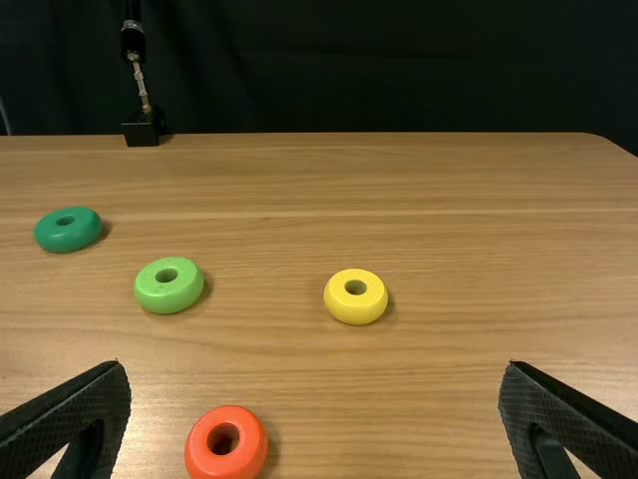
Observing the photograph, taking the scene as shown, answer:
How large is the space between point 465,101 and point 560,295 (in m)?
0.457

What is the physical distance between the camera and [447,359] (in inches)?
10.57

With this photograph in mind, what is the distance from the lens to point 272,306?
0.309 meters

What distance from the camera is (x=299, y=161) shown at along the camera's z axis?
0.523 metres

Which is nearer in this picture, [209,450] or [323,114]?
[209,450]

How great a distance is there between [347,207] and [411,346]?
0.628 feet

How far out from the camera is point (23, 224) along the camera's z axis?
1.321ft

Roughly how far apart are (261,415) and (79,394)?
177 millimetres

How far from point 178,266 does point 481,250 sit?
0.275 m

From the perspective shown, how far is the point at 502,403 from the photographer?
3.67 inches

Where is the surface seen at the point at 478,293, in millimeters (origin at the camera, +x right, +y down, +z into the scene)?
(137, 44, 320)

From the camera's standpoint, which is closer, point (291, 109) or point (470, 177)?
point (470, 177)

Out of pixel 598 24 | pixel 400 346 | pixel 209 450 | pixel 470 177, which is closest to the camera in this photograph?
pixel 209 450

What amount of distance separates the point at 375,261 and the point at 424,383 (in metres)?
0.126

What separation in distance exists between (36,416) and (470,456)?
0.729 ft

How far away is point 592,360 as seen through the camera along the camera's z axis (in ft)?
0.876

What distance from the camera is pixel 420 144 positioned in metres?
0.568

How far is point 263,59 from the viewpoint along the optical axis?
2.130ft

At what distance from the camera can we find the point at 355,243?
0.375 metres

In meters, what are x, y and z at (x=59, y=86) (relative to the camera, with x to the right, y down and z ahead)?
(-0.441, -0.270, 0.666)

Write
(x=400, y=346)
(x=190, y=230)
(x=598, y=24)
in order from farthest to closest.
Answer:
1. (x=598, y=24)
2. (x=190, y=230)
3. (x=400, y=346)

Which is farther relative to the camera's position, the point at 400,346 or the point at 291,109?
the point at 291,109

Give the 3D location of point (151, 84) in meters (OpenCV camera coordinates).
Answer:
(-0.286, -0.279, 0.681)
